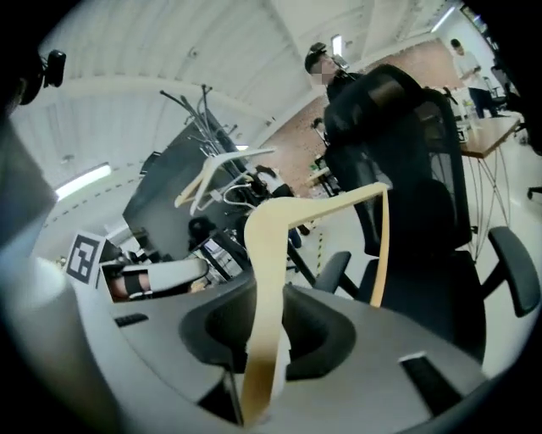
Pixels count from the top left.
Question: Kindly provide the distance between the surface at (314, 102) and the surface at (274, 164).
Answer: Estimated: 2.19 m.

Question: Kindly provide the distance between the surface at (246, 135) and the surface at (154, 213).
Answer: Estimated: 3.46 m.

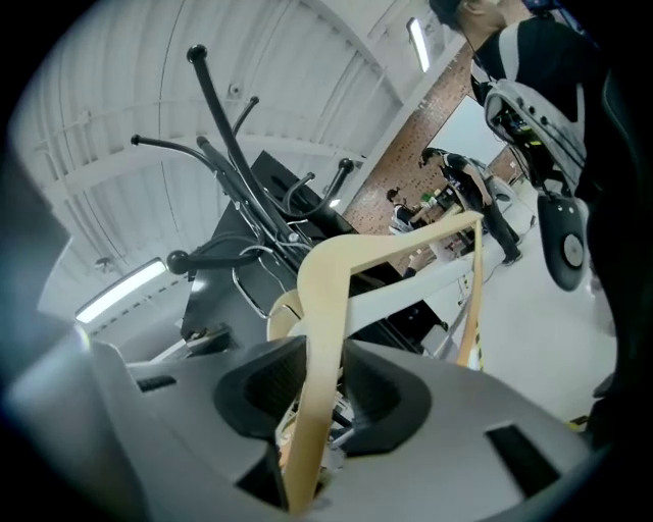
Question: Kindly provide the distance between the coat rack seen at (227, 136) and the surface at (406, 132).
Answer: Estimated: 3.73 m.

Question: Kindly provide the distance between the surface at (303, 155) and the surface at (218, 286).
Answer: Estimated: 2.21 m.

